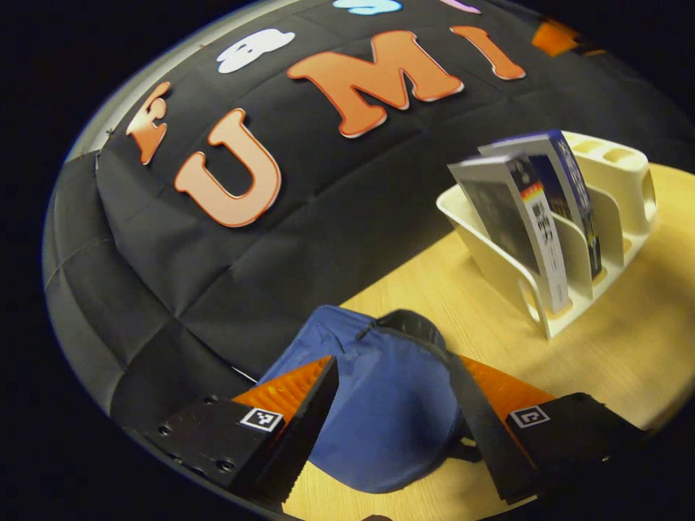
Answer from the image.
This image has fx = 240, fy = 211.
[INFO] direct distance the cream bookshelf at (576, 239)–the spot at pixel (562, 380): 194 mm.
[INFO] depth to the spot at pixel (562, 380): 141 mm.
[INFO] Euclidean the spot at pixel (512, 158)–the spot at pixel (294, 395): 266 mm.
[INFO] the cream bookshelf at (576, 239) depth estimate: 163 mm.
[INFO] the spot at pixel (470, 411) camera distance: 74 mm.
